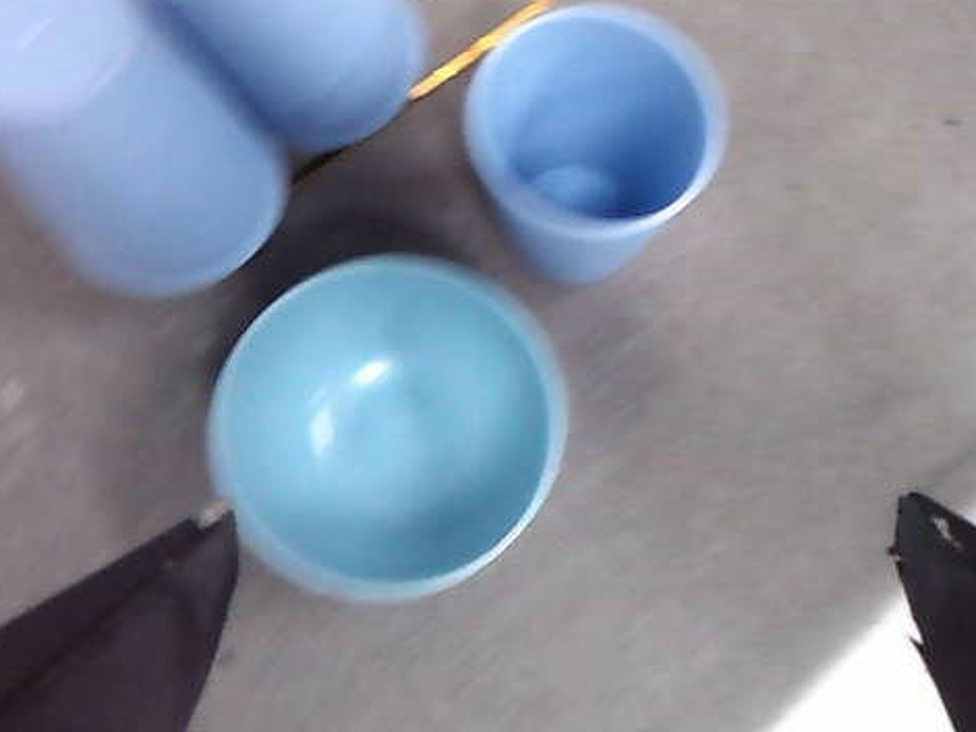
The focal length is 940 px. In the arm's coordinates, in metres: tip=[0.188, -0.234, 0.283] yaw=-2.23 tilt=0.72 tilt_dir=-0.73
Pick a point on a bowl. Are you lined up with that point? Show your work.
Bowl: pixel (390, 413)
Where the gripper would land if it went straight down: (536, 611)
Gap right in the picture ~ -0.060 m
Gap up in the picture ~ 0.075 m
Picture right, in the arm's axes = (cos(yaw), sin(yaw)) = (cos(-2.23), sin(-2.23)) = (-0.612, -0.790)
Picture up, in the arm's axes = (-sin(yaw), cos(yaw)) = (0.790, -0.612)
Move = gap right * picture right + gap up * picture up = -0.060 * (-0.612, -0.790) + 0.075 * (0.790, -0.612) = (0.096, 0.002) m
New position = tip + move = (0.188, -0.234) + (0.096, 0.002) = (0.284, -0.232) m
Length of the move = sqrt(0.096**2 + 0.002**2) = 0.096 m
Lined up (within 0.02 m)? 0.096 >= 0.02, so no
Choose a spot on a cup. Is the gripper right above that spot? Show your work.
Cup: pixel (150, 177)
Where the gripper would land if it went straight down: (536, 611)
Gap right in the picture ~ -0.122 m
Gap up in the picture ~ 0.123 m
Picture right, in the arm's axes = (cos(yaw), sin(yaw)) = (cos(-2.23), sin(-2.23)) = (-0.612, -0.790)
Picture up, in the arm's axes = (-sin(yaw), cos(yaw)) = (0.790, -0.612)
Move = gap right * picture right + gap up * picture up = -0.122 * (-0.612, -0.790) + 0.123 * (0.790, -0.612) = (0.172, 0.021) m
New position = tip + move = (0.188, -0.234) + (0.172, 0.021) = (0.360, -0.213) m
Length of the move = sqrt(0.172**2 + 0.021**2) = 0.173 m
Lined up (within 0.02 m)? 0.173 >= 0.02, so no
